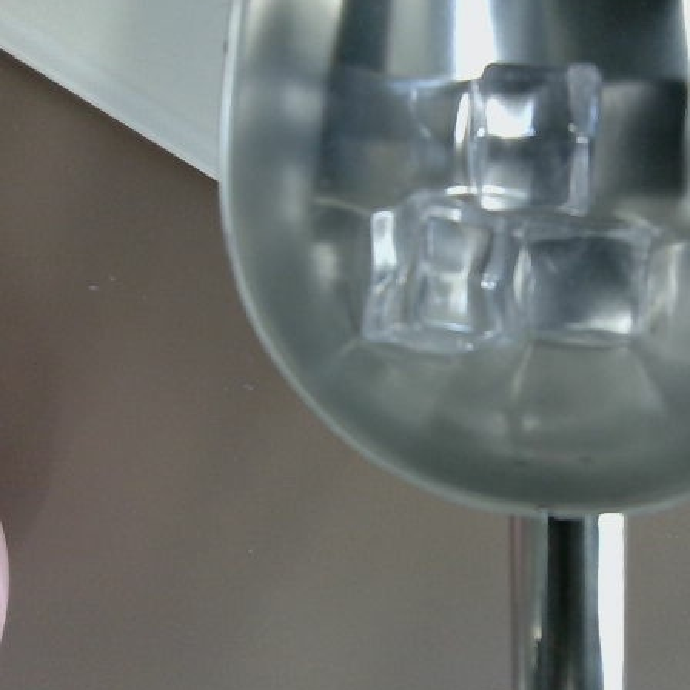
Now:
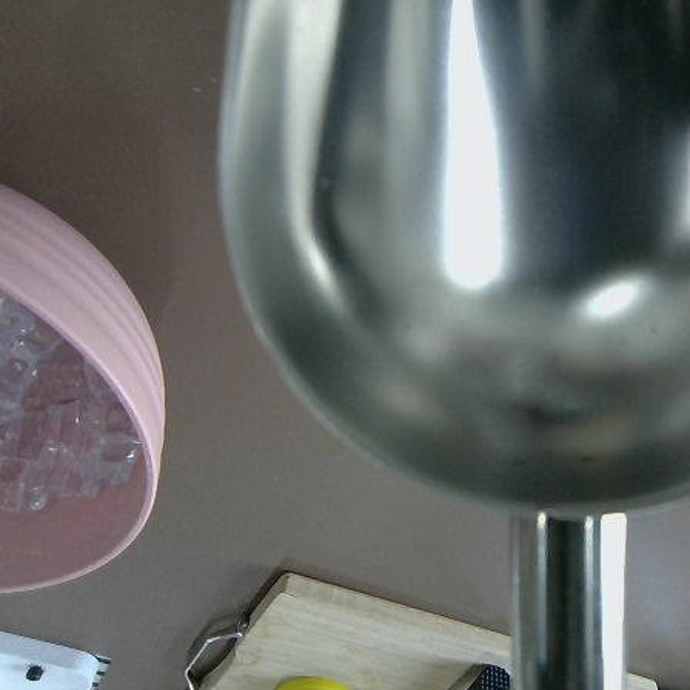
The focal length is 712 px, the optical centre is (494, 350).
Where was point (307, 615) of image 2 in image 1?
out of view
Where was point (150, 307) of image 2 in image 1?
[18, 517]
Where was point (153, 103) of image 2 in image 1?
[47, 300]
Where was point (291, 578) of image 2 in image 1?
out of view
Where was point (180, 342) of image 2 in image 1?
[48, 559]
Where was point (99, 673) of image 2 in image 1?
out of view
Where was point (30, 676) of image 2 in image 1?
out of view
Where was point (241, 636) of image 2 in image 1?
out of view
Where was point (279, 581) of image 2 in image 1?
out of view
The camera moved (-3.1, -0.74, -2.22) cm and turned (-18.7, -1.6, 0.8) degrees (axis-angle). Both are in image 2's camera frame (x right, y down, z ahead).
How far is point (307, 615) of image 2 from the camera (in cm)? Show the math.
Same point in image 1: out of view, so can't triangulate
Estimated depth ≈ 47.8 cm
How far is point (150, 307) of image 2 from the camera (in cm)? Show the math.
Same point in image 1: (18, 517)
Lens distortion: small
With the camera's turn undone = (18, 517) rotated by (18.7, 1.6, -0.8) degrees = (57, 287)
Parallax in x = 57 − 150 = -93 px
Pixels from centre = 57 − 494 = -437 px
Depth = (focal length × move right − pixels from centre × move ahead) ÷ parallax = (712 × (-3.1) − (-437) × (-2.22)) ÷ (-93) = (-2207.2 − 970.14) ÷ (-93) = -3177.34 ÷ (-93) = 34.2 cm
